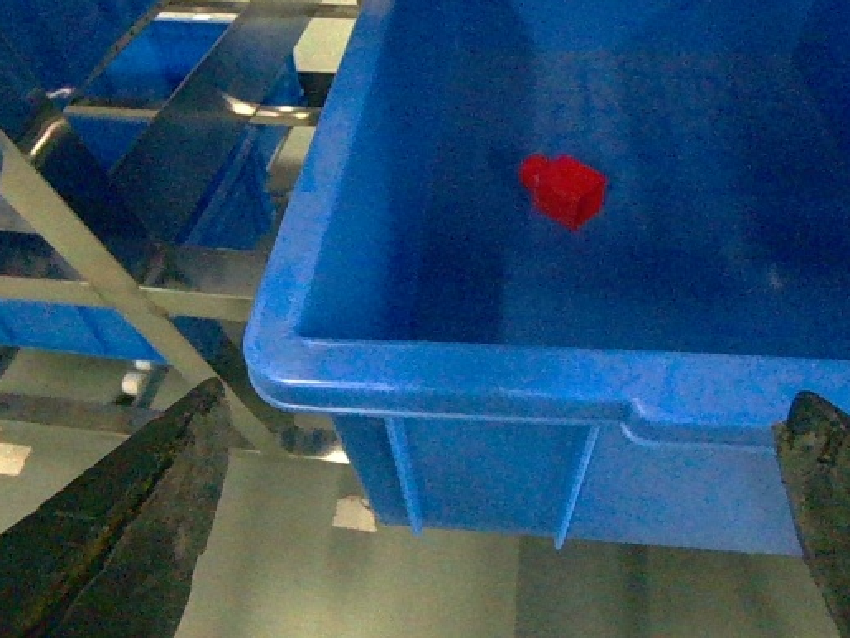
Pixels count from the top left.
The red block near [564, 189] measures two inches across.
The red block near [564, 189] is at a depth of eighteen inches.
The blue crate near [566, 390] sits seven inches from the camera.
